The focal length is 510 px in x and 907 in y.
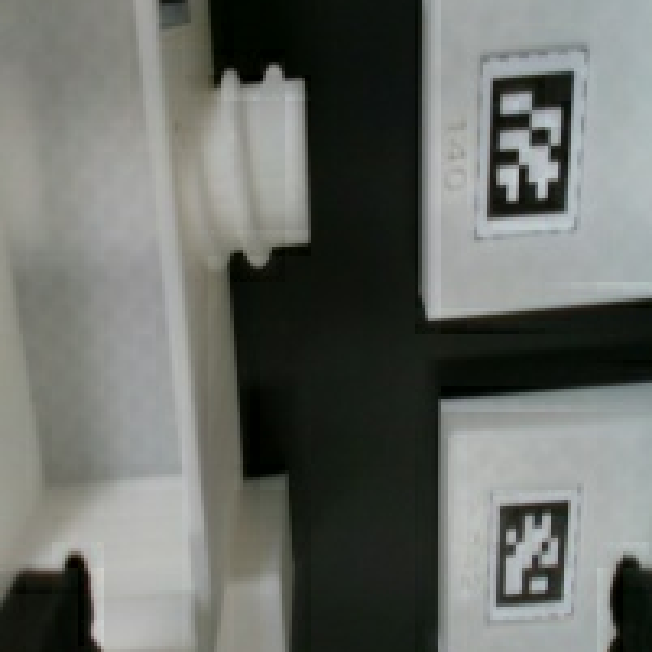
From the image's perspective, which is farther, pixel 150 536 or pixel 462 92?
pixel 150 536

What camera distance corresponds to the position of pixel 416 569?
0.552 feet

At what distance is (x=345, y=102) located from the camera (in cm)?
13.8

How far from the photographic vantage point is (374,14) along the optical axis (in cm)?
13.3

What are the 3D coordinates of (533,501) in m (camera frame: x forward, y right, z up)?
(0.149, 0.060, -0.028)

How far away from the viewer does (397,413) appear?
156mm

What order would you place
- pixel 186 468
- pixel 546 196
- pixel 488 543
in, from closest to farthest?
pixel 186 468 < pixel 546 196 < pixel 488 543

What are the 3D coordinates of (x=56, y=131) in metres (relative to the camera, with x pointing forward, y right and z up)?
(0.137, -0.072, 0.029)

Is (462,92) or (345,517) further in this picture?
(345,517)

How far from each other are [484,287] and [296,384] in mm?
56

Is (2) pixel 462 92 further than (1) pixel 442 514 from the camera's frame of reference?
No

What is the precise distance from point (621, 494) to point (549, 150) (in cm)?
6.3

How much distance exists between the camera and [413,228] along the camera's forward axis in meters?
0.145

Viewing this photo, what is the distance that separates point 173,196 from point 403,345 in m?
0.077

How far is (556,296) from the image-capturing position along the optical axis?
136 millimetres

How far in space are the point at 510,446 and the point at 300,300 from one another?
6.4 cm

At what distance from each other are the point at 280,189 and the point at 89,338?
0.078 metres

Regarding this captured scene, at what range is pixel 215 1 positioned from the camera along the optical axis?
0.132 metres

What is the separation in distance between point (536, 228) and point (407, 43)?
43 millimetres

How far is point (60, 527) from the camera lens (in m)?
0.154

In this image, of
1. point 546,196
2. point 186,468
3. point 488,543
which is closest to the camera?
point 186,468

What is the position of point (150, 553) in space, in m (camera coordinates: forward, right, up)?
(0.143, -0.049, -0.036)

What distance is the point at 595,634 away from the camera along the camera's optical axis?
158mm
